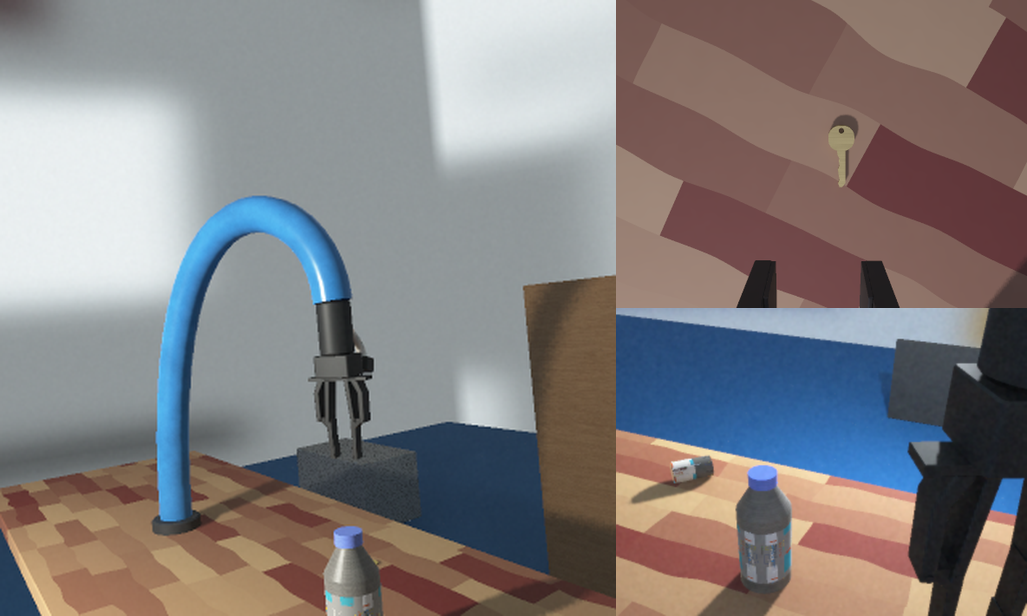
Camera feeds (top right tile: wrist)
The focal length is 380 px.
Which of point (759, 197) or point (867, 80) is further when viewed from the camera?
point (759, 197)

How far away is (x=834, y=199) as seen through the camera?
0.29 metres

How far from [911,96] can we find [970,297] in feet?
0.58

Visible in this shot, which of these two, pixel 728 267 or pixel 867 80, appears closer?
pixel 867 80

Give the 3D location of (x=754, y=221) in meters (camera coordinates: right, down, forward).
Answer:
(-0.053, 0.053, 0.297)

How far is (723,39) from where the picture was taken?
10.35 inches

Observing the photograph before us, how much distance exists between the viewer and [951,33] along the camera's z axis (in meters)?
0.26

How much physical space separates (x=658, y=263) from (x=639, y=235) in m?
0.03

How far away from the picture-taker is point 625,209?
0.29 m

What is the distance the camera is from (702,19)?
26.0 centimetres

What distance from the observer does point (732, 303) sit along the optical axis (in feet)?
1.04

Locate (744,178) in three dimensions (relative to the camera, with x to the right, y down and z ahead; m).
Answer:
(-0.058, 0.019, 0.288)

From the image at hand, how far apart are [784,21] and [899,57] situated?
0.08 meters

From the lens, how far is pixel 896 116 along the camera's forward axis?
0.909ft

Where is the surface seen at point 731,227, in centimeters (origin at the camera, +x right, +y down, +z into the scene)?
(-7.1, 5.8, 29.8)

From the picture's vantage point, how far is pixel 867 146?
0.28m

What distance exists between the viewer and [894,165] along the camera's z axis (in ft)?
0.94

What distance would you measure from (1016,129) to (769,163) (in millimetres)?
185

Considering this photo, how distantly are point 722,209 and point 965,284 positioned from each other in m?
0.21

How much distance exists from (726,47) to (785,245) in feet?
0.51
